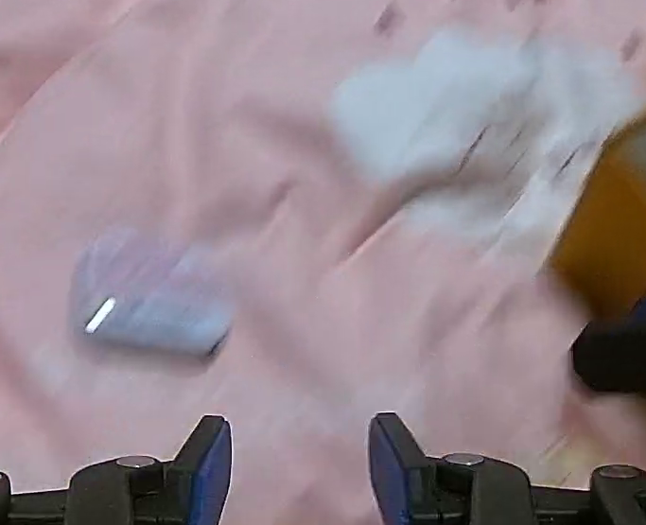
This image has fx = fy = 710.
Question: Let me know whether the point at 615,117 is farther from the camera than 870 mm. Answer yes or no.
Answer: No

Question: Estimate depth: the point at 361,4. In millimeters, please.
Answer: Looks like 364 mm.

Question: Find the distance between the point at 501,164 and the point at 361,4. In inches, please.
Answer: Roughly 4.5 in in a straight line.

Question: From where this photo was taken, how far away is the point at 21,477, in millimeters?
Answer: Close to 221 mm.

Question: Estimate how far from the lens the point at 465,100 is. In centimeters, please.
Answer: I'd say 34.8 cm.

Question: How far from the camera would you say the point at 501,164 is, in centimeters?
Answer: Maybe 35.6 cm.

